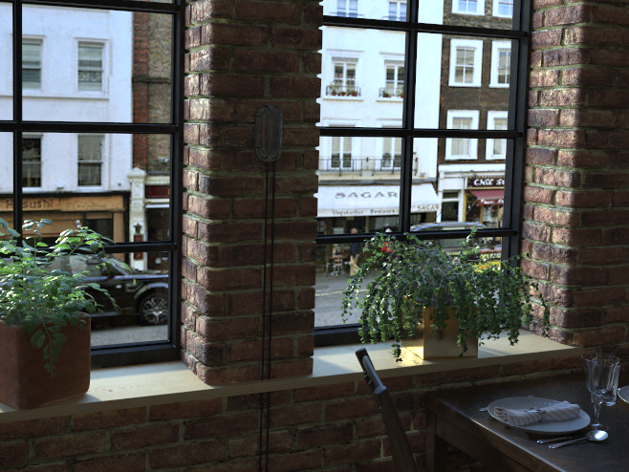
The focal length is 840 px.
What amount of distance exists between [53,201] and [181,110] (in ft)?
1.43

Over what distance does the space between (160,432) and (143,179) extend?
705 mm

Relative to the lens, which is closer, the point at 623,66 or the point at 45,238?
the point at 45,238

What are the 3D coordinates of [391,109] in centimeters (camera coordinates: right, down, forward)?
(25, -41, 271)

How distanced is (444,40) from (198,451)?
4.94 ft

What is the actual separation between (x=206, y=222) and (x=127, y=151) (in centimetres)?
34

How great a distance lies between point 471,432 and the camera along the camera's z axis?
234 centimetres

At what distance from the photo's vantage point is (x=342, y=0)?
2.59 meters

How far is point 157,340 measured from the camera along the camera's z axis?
2.49 metres

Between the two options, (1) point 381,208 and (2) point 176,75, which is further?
(1) point 381,208

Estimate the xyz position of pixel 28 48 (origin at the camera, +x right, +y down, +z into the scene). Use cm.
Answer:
(-77, -50, 222)

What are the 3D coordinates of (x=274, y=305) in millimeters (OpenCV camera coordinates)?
(-108, 188, 2312)

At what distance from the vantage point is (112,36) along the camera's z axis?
2311 millimetres

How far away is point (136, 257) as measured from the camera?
243 cm

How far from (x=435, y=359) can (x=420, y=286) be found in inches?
8.9

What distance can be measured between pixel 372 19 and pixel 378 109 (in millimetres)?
285

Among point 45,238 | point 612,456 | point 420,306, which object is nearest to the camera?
point 612,456

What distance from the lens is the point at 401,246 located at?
2796 mm

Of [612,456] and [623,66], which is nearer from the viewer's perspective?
[612,456]

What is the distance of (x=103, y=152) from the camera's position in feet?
7.70

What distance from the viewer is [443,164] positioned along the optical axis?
9.27 ft

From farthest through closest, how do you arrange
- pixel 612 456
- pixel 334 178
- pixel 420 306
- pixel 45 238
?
pixel 334 178 > pixel 420 306 > pixel 45 238 > pixel 612 456

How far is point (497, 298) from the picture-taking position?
274 cm
